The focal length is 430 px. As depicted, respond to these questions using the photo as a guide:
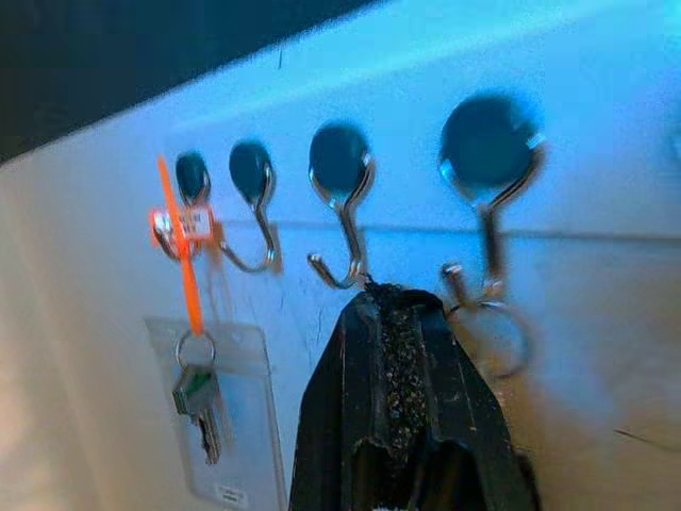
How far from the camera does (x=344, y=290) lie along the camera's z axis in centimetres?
12.1

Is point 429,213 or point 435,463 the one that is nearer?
point 435,463

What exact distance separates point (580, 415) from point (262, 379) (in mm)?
105

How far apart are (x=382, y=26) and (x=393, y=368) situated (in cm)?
7.4

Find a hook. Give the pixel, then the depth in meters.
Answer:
(484, 149), 0.087 meters

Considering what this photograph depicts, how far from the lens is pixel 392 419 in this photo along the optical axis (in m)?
0.068

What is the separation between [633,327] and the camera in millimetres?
85

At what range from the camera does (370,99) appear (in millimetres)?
101

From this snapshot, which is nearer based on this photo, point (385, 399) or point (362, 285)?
point (385, 399)

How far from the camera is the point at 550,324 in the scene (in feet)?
0.307

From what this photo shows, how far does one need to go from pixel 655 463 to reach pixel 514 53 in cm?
8.8

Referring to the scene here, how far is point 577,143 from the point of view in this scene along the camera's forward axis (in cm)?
7.8

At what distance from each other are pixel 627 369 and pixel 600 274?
22 millimetres

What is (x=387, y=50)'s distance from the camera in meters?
0.096

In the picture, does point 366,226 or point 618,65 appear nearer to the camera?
point 618,65

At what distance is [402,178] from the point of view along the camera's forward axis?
100mm

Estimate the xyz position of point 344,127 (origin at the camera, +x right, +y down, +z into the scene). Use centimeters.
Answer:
(0.1, -3.0, 10.7)

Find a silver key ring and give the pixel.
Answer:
(495, 339)

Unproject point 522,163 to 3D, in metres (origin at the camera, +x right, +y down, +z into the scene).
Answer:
(0.036, -0.017, 0.084)
